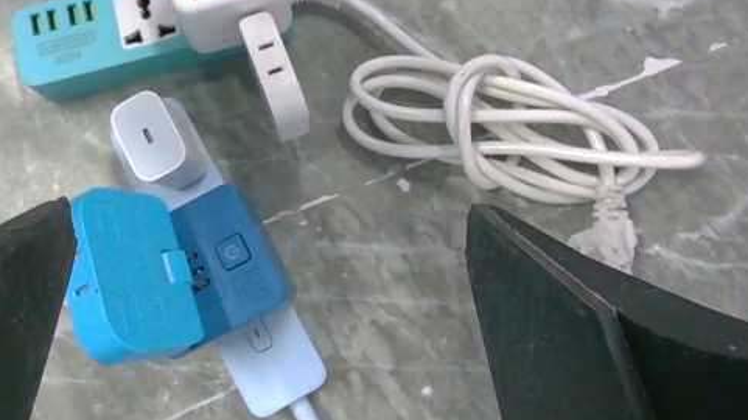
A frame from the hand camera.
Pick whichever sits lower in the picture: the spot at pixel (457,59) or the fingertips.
The fingertips.

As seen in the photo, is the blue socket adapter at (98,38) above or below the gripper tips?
Above.

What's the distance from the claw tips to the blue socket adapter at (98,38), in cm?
26.5 centimetres.

